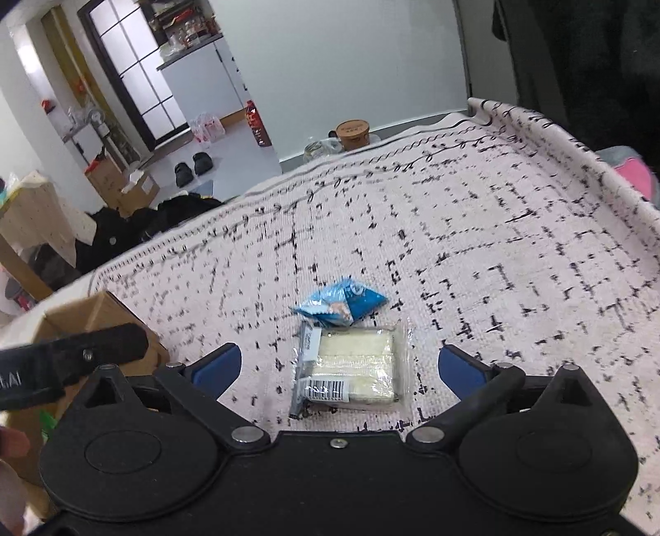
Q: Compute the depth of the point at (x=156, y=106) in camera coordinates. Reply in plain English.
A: That's 235.7 cm.
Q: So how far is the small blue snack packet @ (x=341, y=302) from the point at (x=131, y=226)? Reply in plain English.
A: Looks like 147.3 cm.
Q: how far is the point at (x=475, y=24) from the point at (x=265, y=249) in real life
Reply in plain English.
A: Best guess: 123.0 cm.
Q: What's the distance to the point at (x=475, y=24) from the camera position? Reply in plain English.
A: Maybe 82.0 cm.
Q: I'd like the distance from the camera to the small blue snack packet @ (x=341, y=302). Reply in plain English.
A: Around 21.1 cm.
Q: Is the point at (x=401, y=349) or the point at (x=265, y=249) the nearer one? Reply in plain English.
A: The point at (x=401, y=349).
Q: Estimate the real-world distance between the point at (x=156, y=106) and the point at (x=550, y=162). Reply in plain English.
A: approx 330.5 cm
